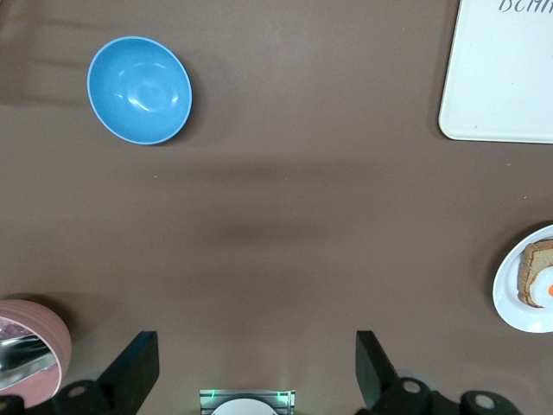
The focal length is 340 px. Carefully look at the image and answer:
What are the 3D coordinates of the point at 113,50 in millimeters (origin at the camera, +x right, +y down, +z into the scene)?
(-214, -208, 429)

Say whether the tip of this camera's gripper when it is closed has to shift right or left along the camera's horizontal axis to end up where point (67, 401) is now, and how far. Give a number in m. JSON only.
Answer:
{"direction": "left", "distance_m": 0.052}

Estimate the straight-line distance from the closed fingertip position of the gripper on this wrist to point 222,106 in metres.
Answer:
0.402

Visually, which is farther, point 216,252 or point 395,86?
point 216,252

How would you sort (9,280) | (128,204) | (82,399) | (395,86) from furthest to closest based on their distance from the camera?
(9,280), (128,204), (395,86), (82,399)

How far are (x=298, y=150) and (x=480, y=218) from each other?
1.107 feet

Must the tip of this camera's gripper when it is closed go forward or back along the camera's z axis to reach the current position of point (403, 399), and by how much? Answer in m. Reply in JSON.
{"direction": "back", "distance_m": 0.067}

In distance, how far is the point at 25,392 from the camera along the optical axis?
57.9cm

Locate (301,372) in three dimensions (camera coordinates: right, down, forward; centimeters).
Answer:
(4.6, 32.0, 66.5)

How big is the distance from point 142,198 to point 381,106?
1.311 ft

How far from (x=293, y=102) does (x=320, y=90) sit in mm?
43

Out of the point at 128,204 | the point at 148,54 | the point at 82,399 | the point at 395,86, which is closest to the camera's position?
the point at 82,399

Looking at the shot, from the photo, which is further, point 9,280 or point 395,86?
point 9,280

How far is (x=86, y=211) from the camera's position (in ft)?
1.765

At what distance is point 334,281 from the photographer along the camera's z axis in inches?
23.59

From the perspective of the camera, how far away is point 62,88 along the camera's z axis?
477mm

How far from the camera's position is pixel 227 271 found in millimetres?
584

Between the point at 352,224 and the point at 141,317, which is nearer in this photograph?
the point at 352,224

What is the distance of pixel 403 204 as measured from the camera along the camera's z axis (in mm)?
557

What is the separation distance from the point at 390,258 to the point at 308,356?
251 mm

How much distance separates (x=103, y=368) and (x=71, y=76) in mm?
528

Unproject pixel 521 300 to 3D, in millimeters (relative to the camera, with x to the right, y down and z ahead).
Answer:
(452, 166, 618)

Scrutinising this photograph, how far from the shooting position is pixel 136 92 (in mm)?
474

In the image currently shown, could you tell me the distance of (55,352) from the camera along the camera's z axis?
0.525 metres

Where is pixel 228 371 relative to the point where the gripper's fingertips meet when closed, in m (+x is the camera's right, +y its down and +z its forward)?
(-0.089, 0.253, 0.493)

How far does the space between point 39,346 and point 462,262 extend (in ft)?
2.508

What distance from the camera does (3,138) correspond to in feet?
1.629
